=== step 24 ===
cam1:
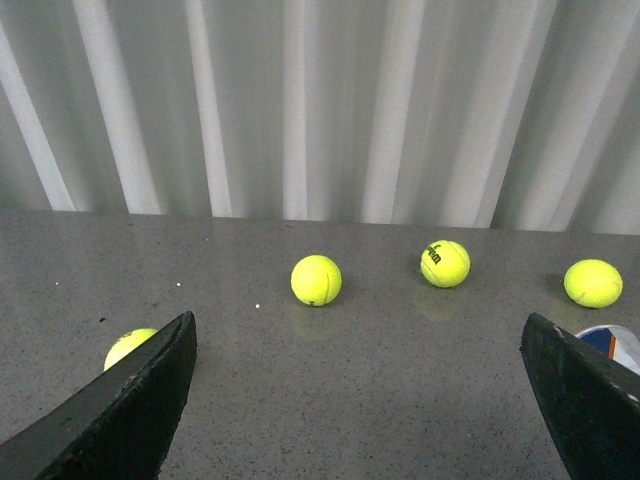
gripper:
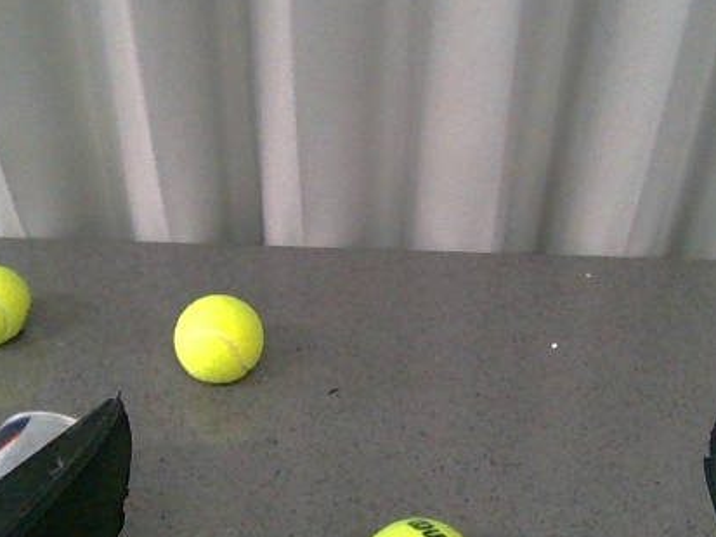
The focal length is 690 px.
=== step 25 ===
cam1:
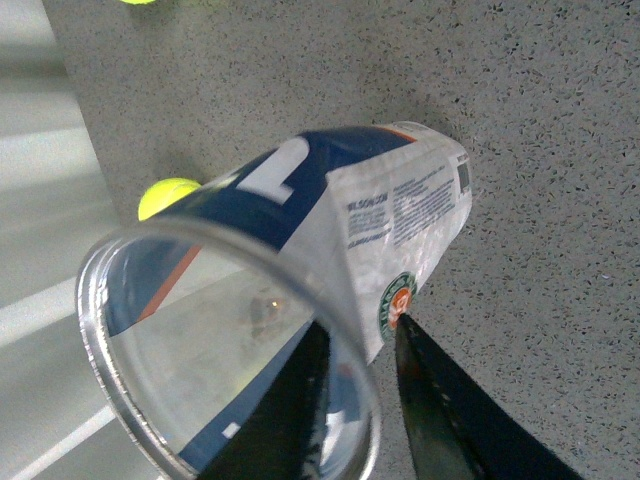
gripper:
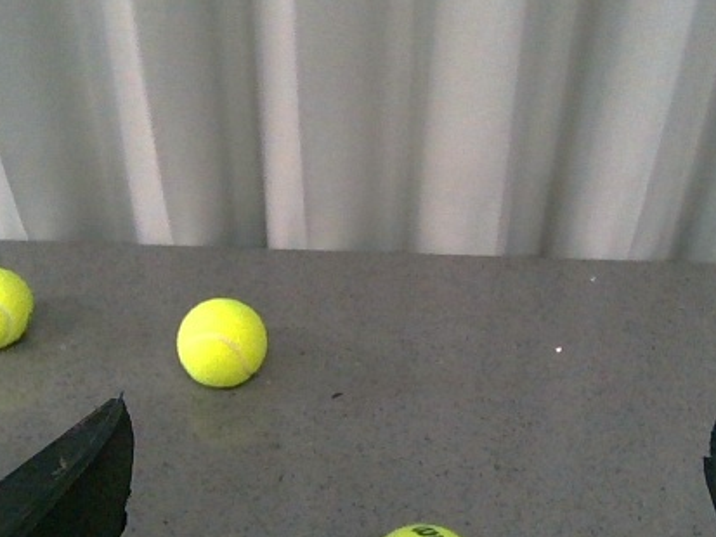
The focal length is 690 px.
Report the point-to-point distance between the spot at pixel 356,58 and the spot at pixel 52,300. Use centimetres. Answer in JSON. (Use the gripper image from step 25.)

{"value_cm": 36.1}

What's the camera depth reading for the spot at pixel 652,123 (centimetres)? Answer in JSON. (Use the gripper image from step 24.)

{"value_cm": 65.4}

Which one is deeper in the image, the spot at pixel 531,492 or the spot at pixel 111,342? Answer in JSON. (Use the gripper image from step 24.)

{"value": "spot at pixel 111,342"}

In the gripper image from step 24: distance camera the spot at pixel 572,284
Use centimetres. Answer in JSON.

{"value_cm": 67.9}

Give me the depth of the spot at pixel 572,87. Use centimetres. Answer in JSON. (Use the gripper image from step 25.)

{"value_cm": 66.8}

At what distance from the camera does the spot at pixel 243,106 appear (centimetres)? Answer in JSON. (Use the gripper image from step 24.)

{"value_cm": 68.2}

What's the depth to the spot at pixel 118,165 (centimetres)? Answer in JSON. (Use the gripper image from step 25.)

{"value_cm": 71.6}

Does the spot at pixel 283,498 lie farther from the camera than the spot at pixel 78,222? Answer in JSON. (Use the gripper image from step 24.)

{"value": false}

